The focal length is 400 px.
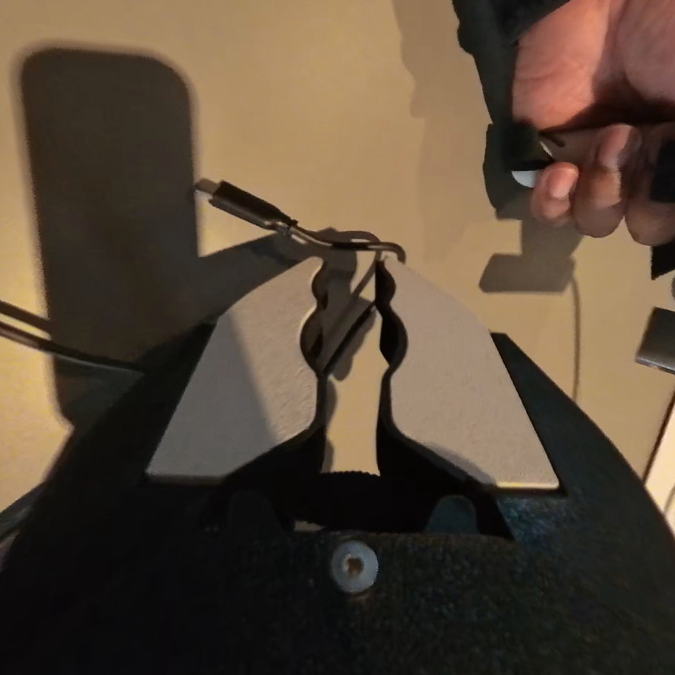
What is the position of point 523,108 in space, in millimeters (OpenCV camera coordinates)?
(88, -108, 171)

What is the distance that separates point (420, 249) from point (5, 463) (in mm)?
175

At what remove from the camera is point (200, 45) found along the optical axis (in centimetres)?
12.9

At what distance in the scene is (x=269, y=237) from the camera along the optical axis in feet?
0.511

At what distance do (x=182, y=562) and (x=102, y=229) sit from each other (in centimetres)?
11.6

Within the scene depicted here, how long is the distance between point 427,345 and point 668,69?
0.140m

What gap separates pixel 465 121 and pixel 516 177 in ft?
0.123

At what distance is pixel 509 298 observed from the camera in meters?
0.222

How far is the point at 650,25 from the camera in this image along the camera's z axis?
12.2cm

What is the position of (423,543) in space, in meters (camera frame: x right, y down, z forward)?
(0.012, 0.027, 0.056)

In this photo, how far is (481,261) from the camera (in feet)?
0.678

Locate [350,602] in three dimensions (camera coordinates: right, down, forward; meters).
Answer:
(0.002, 0.031, 0.052)

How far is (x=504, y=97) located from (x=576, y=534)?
0.209 meters

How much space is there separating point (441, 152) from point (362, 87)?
0.162 feet

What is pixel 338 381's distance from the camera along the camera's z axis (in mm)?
185

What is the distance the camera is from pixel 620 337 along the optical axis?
0.277 meters

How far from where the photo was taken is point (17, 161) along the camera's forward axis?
0.387ft

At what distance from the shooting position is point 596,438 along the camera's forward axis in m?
0.073
